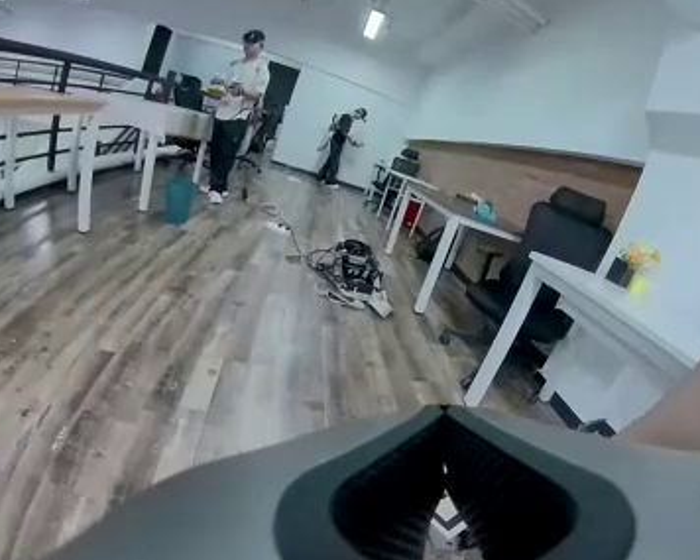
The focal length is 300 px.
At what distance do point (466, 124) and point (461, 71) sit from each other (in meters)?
1.31

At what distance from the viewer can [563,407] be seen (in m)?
1.24

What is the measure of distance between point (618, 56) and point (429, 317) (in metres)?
2.26

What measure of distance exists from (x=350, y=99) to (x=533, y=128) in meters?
4.21

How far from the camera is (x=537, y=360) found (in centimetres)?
160.6

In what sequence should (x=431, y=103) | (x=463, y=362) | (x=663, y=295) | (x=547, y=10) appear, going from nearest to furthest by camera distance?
(x=663, y=295)
(x=463, y=362)
(x=547, y=10)
(x=431, y=103)

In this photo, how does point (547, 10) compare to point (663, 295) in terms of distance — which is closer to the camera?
point (663, 295)

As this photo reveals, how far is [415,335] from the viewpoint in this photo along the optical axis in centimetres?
171.6

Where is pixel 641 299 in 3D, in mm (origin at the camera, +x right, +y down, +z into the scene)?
(1203, 108, 858)

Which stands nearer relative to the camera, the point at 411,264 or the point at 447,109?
the point at 411,264

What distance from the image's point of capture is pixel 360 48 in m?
4.73

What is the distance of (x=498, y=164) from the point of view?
100.52 inches

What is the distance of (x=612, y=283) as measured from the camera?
3.127 ft

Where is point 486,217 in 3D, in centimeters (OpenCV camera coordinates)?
(90.6, -42.8, 181.8)

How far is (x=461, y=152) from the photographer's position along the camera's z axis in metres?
3.40

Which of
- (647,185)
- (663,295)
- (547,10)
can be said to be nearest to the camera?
(663,295)

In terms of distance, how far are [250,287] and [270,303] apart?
0.570 feet

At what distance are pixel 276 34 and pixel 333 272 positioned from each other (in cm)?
535.6

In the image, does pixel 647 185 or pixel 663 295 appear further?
pixel 647 185

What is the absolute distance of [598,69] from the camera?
1.27 m

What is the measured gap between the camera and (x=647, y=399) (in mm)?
809

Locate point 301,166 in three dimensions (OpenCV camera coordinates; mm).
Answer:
(-1015, -2227, 5791)

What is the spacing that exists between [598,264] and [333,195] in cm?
417.2
